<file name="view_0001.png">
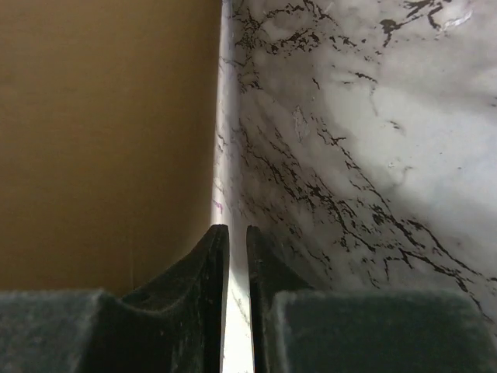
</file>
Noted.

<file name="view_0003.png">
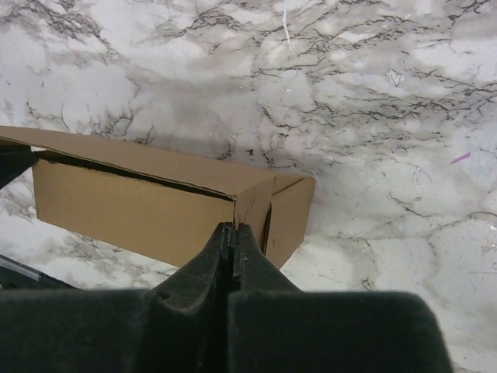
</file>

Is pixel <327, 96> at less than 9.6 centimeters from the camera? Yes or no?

No

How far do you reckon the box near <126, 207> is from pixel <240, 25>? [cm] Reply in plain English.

The distance separating the box near <126, 207> and pixel <240, 25> is roughly 15.1 centimeters.

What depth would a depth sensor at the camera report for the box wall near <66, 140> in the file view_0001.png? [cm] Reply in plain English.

From the lens, the box wall near <66, 140> in the file view_0001.png is about 11.2 centimeters away.

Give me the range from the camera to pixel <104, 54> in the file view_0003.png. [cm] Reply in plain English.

Relative to the camera, pixel <104, 54> in the file view_0003.png sits at a depth of 30.3 centimeters.

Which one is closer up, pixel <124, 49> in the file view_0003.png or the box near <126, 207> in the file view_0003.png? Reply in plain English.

Looking at pixel <124, 49> in the file view_0003.png and the box near <126, 207> in the file view_0003.png, what sits nearer the lens is the box near <126, 207> in the file view_0003.png.

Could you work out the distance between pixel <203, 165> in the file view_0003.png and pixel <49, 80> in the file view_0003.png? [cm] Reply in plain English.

From pixel <203, 165> in the file view_0003.png to pixel <49, 80> in the file view_0003.png it is 24.2 centimeters.

